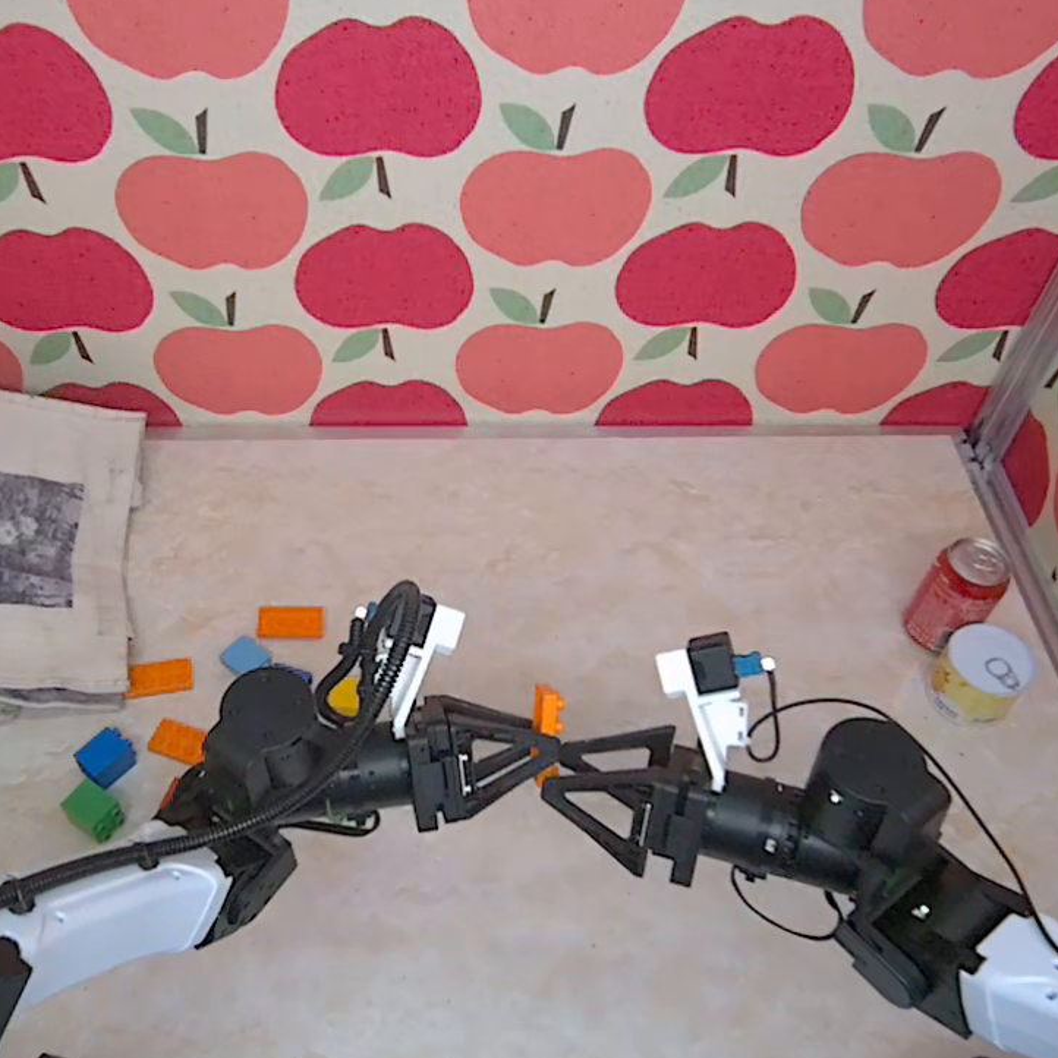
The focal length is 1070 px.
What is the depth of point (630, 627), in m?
1.075
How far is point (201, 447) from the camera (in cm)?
123.7
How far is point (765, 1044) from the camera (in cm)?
82.1
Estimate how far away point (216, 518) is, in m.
1.170
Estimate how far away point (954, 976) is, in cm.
57.4
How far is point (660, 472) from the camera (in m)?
1.206
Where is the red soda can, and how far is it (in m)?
(960, 588), 0.968 m
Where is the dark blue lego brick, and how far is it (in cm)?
(104, 756), 95.2 cm
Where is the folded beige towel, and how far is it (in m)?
(5, 592), 1.019 m
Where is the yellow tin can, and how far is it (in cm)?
(981, 670), 96.1 cm
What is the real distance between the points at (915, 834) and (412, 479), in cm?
72.2
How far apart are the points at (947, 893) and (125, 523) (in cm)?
84.0
